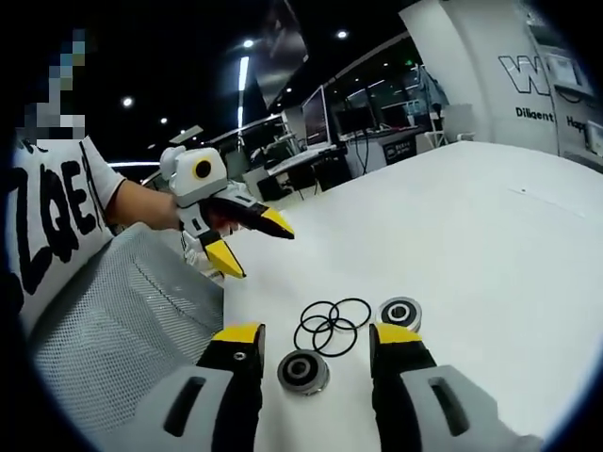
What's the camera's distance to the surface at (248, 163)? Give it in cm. Roughly 364.5 centimetres from the viewpoint.
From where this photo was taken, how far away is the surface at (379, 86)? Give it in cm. Somewhere near 286.5 centimetres.
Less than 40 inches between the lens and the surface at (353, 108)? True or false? false
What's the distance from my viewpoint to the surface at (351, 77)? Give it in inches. That's 124.4 inches.
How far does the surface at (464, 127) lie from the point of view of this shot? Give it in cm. Looks like 144.8 centimetres.
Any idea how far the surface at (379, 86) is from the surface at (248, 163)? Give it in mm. approx 2998 millimetres
